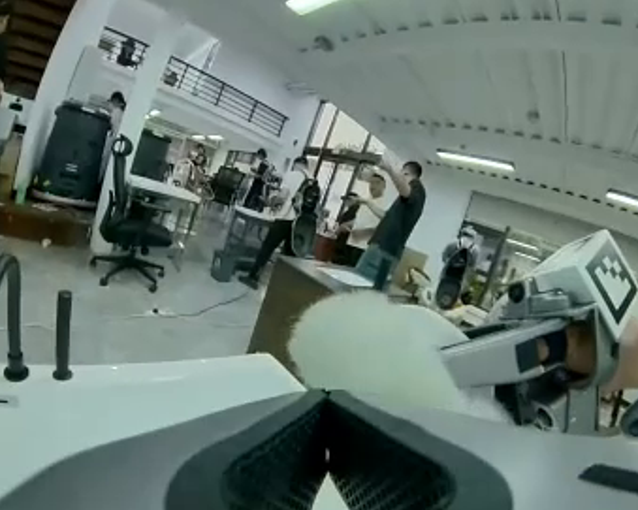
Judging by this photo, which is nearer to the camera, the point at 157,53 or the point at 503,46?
the point at 503,46

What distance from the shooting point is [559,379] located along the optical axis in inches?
6.75

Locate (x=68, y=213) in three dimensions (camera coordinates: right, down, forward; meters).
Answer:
(-2.396, -0.401, 2.213)

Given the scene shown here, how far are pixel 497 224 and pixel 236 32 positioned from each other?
16.836ft

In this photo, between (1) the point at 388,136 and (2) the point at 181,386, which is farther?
(1) the point at 388,136

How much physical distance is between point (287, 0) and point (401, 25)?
1045 mm

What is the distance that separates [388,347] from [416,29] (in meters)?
2.895

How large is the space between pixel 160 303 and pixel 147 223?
0.691m

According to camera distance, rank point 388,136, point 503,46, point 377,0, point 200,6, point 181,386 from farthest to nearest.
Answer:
point 388,136 → point 200,6 → point 377,0 → point 503,46 → point 181,386

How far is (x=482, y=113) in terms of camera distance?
3050 millimetres

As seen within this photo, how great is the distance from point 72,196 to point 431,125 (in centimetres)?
473.5

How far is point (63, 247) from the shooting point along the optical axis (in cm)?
212.4

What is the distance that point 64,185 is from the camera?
2207 millimetres

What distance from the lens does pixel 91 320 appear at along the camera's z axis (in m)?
1.448

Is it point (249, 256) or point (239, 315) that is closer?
point (239, 315)

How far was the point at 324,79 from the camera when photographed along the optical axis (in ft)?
11.410

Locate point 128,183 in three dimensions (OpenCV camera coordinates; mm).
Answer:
(-1694, -640, 2239)

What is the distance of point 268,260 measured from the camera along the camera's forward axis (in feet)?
10.690

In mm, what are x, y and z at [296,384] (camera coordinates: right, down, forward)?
(-66, 377, 780)

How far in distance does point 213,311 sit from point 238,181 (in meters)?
2.674

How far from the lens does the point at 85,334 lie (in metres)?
1.327

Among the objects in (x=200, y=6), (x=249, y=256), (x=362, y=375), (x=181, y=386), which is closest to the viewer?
(x=362, y=375)

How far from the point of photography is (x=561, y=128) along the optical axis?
2.477 metres
